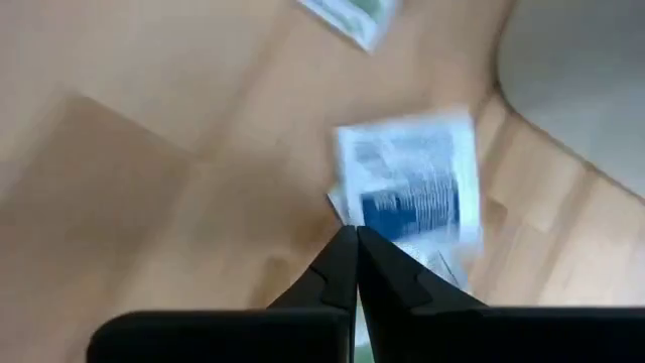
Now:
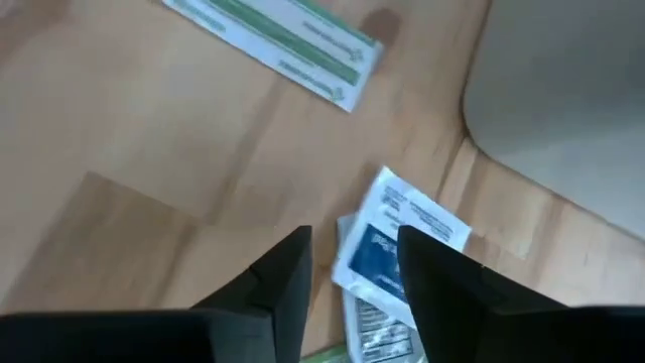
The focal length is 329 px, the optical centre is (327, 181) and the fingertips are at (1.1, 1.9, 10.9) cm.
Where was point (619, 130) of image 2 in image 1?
out of view
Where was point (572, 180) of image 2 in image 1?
[610, 147]
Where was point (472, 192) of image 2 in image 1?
[496, 157]
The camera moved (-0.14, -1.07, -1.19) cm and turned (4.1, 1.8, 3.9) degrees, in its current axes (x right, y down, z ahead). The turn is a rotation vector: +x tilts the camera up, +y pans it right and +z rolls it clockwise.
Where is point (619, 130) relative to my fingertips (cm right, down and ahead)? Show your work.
Match in image 1: out of view, so can't triangulate
Estimated depth ≈ 9.7 cm
Right of the camera = (x − centre x) × depth ÷ focal length = (619 − 327) × 9.7 ÷ 329 = 8.6 cm
Down from the camera = (y − centre y) × depth ÷ focal length = (130 − 181) × 9.7 ÷ 329 = -1.5 cm
Offset = (right, down, depth) − fingertips = (8.6, -1.5, 9.7) − (1.1, 1.9, 10.9) = (7.5, -3.4, -1.2) cm
Between the fingers? no
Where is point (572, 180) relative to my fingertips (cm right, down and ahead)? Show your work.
Match in image 1: (610, 147)
Lens distortion: small, but the parallax is too slight for a reliable depth
Estimated depth ≈ 14.2 cm
Right of the camera = (x − centre x) × depth ÷ focal length = (572 − 327) × 14.2 ÷ 329 = 10.6 cm
Down from the camera = (y − centre y) × depth ÷ focal length = (180 − 181) × 14.2 ÷ 329 = 0.0 cm
Offset = (right, down, depth) − fingertips = (10.6, 0.0, 14.2) − (1.1, 1.9, 10.9) = (9.5, -1.9, 3.3) cm
Between the fingers? no
